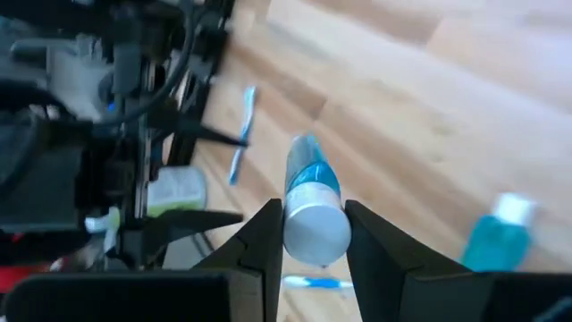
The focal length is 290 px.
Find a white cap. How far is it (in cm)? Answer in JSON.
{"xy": [316, 223], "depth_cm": 9.2}
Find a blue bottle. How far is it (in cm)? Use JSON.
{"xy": [499, 241], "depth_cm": 23.7}
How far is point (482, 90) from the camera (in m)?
0.256
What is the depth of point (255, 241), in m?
0.072
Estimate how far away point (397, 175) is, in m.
0.318
